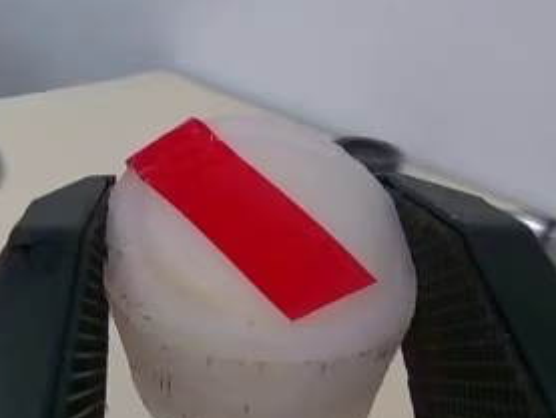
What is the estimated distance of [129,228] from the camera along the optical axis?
85mm

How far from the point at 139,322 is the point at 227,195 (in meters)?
0.02

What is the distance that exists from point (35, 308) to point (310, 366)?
0.090 feet

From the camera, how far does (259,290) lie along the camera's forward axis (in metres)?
0.08

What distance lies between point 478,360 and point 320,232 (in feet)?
0.07

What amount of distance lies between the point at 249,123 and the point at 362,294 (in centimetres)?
2.5

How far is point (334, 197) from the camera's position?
8.8 cm

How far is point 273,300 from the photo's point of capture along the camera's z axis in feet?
0.26

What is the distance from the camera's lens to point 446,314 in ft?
0.27

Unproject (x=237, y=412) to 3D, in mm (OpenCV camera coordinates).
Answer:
(-4, 21, 83)

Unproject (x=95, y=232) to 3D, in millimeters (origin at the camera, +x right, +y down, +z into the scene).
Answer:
(-19, 2, 81)

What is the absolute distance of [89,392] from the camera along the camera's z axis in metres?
0.07

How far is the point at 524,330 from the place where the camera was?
0.229 ft

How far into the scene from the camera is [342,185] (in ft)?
0.29

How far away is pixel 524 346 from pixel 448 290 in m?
0.01

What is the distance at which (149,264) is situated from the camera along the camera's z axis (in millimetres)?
82

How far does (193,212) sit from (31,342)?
0.083ft

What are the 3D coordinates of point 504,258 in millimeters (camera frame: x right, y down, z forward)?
(21, 4, 77)
